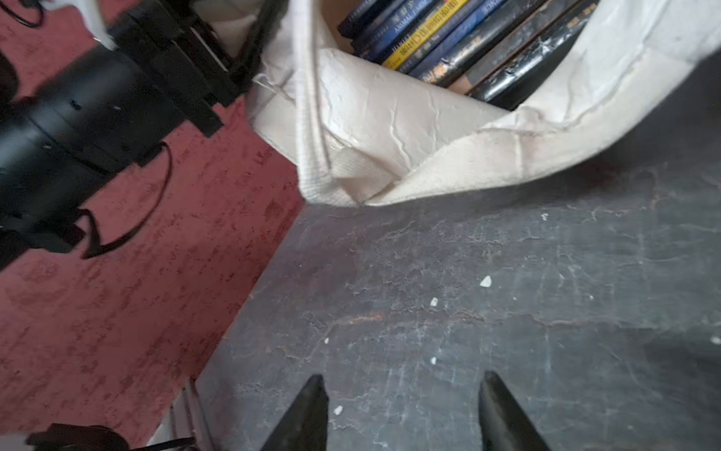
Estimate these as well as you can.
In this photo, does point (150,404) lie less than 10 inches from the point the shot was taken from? no
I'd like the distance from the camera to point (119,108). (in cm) approximately 20.4 centimetres
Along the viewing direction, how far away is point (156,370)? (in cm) approximately 65.7 centimetres
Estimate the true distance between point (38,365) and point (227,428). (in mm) approximately 343 millimetres
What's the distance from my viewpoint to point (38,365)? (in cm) approximately 58.2 centimetres
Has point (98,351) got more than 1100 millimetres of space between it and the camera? no
